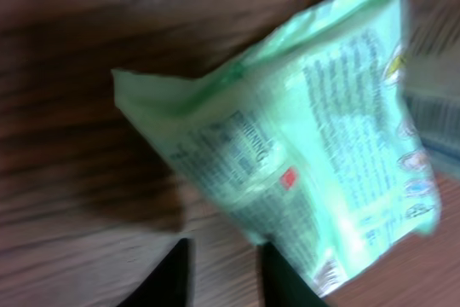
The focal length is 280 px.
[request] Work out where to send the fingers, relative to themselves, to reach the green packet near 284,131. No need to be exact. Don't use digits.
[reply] eighteen millimetres right / forty-two millimetres up / seven millimetres forward
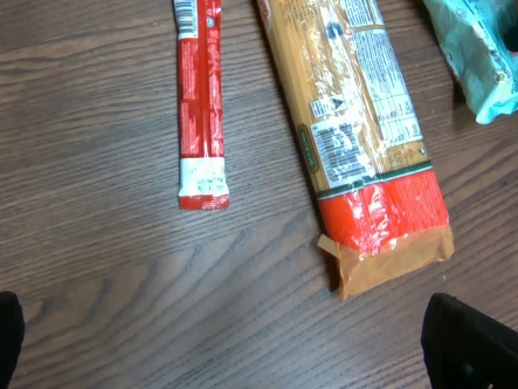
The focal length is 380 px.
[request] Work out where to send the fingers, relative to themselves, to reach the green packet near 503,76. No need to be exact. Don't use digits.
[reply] two hundred one millimetres right / twenty millimetres up / one hundred ninety-nine millimetres forward
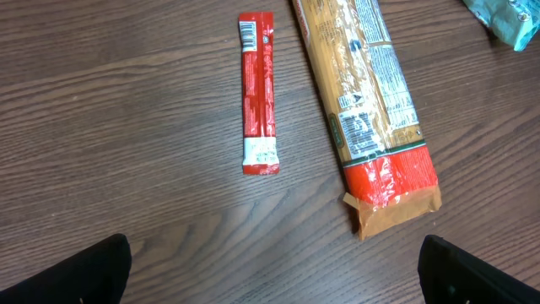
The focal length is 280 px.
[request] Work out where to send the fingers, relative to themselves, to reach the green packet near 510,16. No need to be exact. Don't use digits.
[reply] two hundred fifty-two millimetres right / seventy-five millimetres up / two hundred fifty millimetres forward
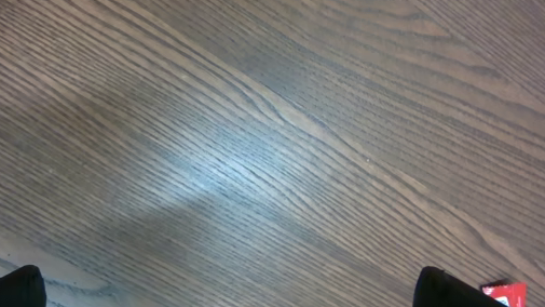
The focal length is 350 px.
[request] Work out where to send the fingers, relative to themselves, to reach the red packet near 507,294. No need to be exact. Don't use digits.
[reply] two hundred twenty-nine millimetres right / one hundred forty-seven millimetres down / one hundred thirty-five millimetres forward
